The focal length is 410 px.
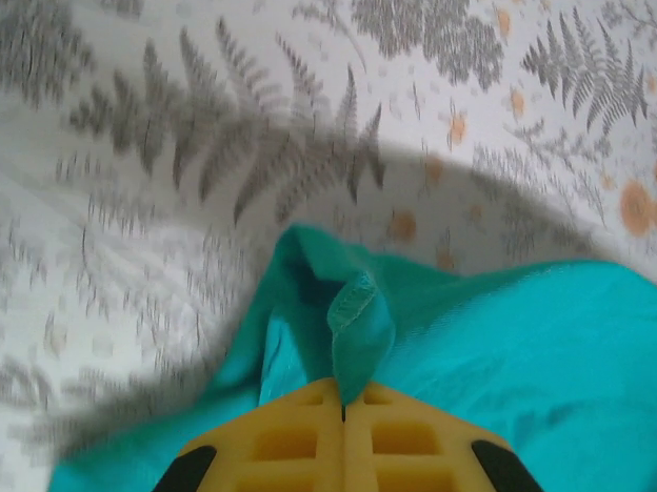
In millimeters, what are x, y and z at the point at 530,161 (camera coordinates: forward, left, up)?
(288, -143, 60)

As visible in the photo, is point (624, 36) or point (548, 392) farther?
point (624, 36)

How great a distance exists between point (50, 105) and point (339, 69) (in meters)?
0.14

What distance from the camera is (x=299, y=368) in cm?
19.9

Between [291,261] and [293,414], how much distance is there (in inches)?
5.20

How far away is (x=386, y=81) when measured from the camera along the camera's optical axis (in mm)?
242

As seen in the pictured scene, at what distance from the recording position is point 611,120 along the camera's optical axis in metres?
0.33

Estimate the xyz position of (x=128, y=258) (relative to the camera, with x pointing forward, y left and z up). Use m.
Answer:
(0.179, 0.087, -0.005)

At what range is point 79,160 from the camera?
174 mm

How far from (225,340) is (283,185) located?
81 mm

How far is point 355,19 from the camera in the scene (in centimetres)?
23.6

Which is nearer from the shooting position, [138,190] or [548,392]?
[138,190]

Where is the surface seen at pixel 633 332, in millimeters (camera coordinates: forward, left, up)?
(283, -215, -61)

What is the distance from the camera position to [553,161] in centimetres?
29.8

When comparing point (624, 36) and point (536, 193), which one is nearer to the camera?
point (536, 193)

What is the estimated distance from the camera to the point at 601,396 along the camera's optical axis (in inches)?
11.19

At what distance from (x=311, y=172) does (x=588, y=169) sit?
0.769 feet

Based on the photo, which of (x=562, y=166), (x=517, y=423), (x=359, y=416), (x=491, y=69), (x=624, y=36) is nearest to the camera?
(x=359, y=416)

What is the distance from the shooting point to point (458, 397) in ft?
0.76

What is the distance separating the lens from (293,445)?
7.3cm

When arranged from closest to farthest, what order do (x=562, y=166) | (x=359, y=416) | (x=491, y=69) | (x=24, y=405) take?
(x=359, y=416) → (x=24, y=405) → (x=491, y=69) → (x=562, y=166)

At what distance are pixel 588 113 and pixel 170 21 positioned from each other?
308 millimetres

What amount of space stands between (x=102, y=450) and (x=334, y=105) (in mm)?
196
